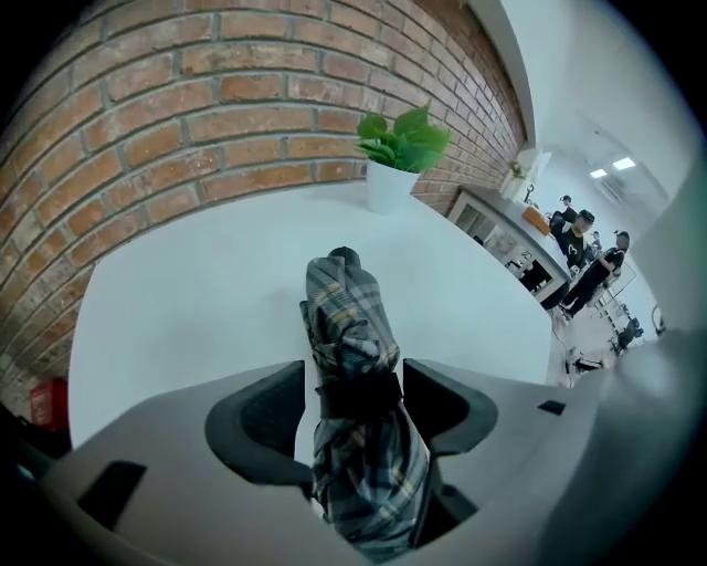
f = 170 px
> Need to know how much deeper point (492, 251) is than point (212, 175). Say it as you would aloud.
Fifty-six inches
> Depth estimate for point (336, 240), please. Say it as you would aloud.
Eleven inches
> Depth of point (215, 221) from the viewer? Say it as you would aloud.
Eleven inches
> Quick one: depth of point (484, 290)? Say it as you would aloud.
Ten inches
> I'd like the distance from the camera to point (354, 130). Say it as you would aloud.
Fourteen inches
> From where this photo was taken, how far away is point (304, 212)? Say it as you would aloud.
Thirteen inches
